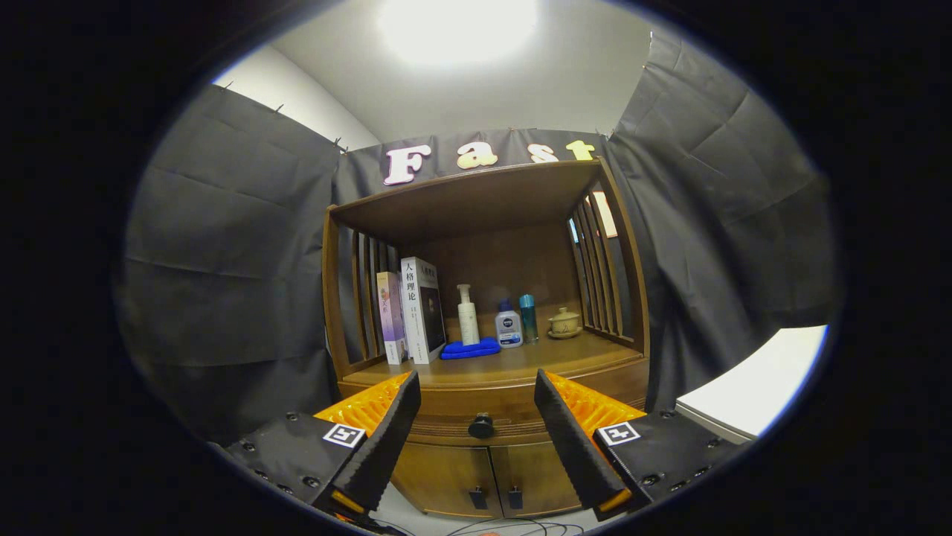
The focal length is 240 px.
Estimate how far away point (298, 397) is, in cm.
59.8
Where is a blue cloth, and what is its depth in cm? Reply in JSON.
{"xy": [454, 352], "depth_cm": 52.5}
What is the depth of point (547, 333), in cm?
65.9
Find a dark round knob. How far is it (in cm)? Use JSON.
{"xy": [480, 426], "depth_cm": 30.5}
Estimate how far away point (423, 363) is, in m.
0.493
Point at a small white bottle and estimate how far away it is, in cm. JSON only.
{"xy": [507, 318], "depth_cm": 57.3}
